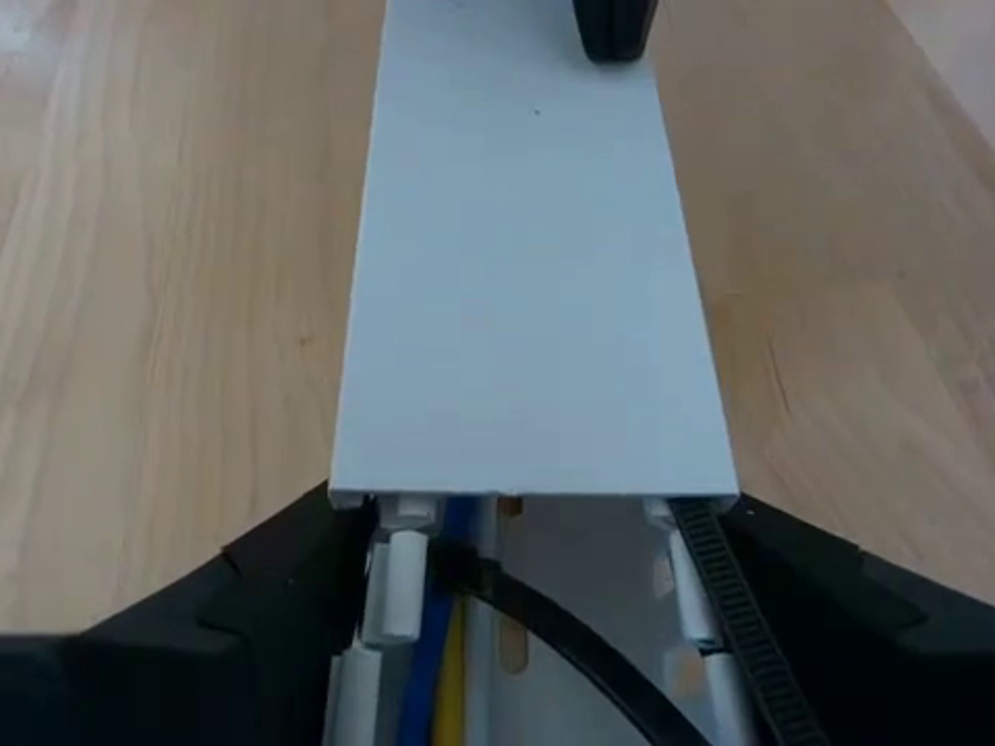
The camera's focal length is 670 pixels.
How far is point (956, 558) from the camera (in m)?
0.123
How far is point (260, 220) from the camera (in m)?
0.174
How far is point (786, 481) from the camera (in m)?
0.133
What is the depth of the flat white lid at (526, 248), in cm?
10.3
